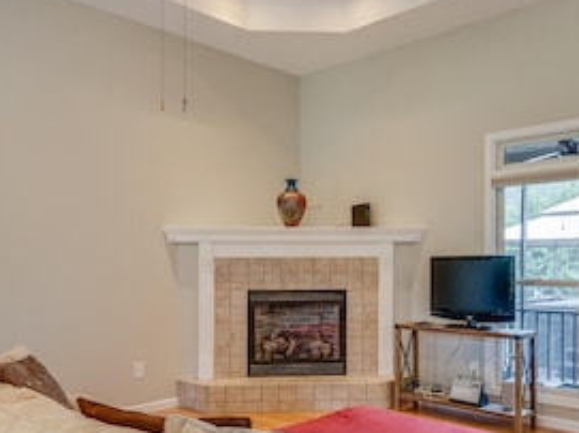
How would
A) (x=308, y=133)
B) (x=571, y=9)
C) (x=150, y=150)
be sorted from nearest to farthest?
(x=571, y=9) < (x=150, y=150) < (x=308, y=133)

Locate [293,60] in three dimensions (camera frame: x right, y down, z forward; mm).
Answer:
(73, -1464, 5922)

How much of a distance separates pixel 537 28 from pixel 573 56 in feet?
1.26

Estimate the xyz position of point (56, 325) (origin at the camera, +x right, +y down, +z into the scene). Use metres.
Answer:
(-1.67, 0.81, 4.49)

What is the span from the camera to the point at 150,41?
5.20 m

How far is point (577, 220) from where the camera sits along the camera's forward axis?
14.0 ft

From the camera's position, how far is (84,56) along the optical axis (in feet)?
15.8

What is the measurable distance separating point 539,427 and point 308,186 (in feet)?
10.5

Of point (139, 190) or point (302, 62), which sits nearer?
point (139, 190)

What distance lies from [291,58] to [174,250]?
2.15 m

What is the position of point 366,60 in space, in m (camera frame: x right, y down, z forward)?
(0.75, -1.44, 5.72)

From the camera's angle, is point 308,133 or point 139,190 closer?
point 139,190

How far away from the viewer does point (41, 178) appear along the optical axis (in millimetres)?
4534

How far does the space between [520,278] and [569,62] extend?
5.39ft

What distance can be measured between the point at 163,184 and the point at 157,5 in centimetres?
137

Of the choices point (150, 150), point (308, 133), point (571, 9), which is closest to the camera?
point (571, 9)

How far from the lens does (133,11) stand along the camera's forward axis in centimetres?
495

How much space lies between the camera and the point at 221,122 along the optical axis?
5653mm

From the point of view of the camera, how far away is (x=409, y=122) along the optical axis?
17.4ft

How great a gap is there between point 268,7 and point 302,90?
48.4 inches

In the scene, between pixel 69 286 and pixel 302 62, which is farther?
pixel 302 62

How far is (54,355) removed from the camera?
446cm

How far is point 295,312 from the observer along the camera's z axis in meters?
5.15
